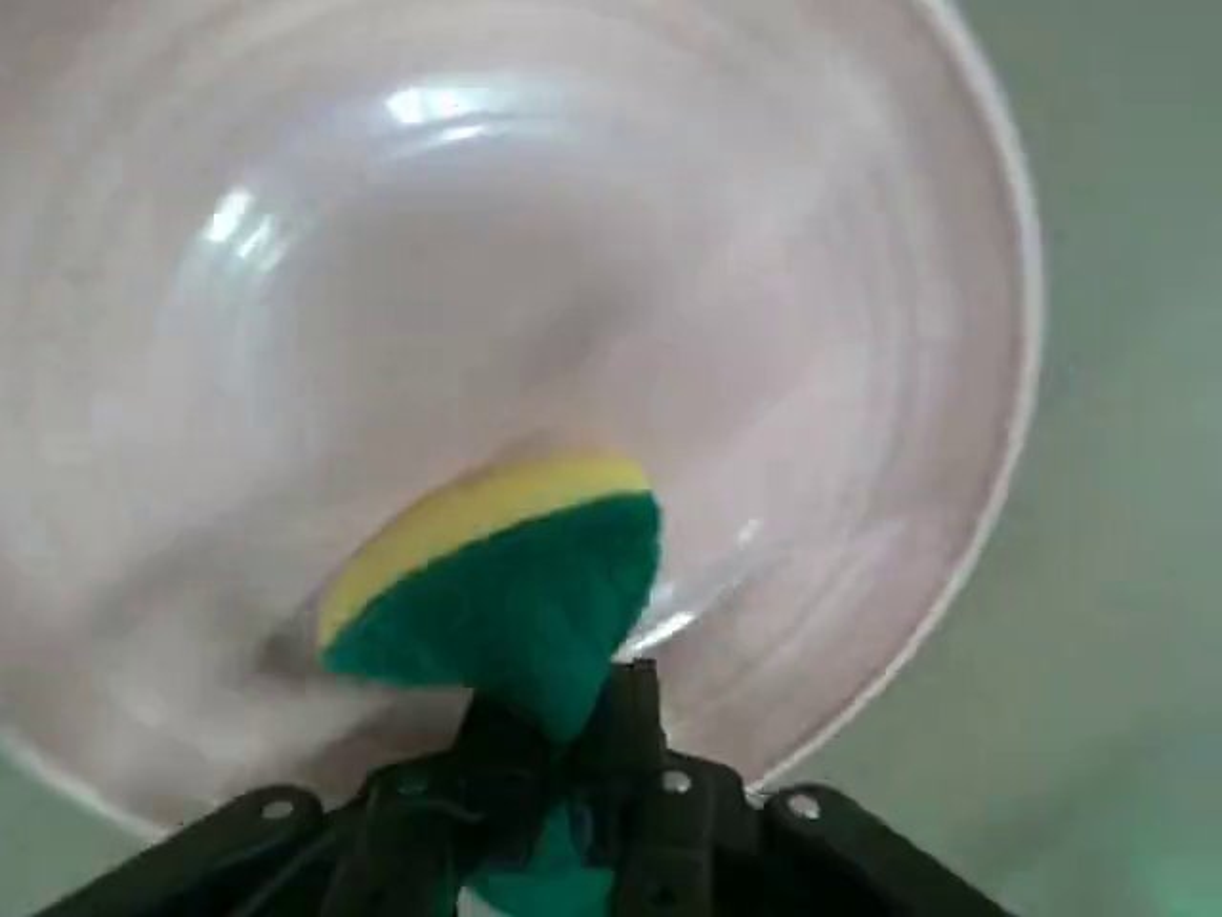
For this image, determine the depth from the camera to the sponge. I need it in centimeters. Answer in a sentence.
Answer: I'd estimate 13.7 cm.
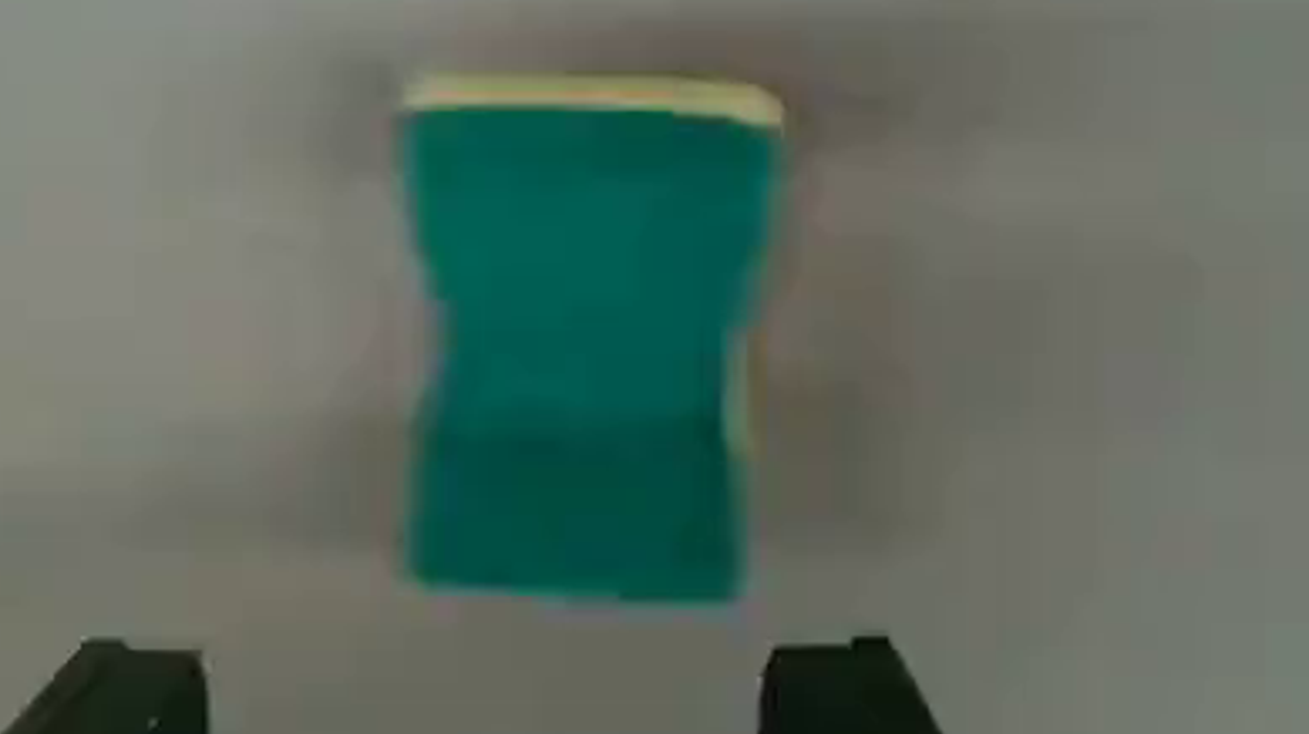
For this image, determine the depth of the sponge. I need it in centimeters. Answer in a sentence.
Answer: I'd estimate 25.1 cm.
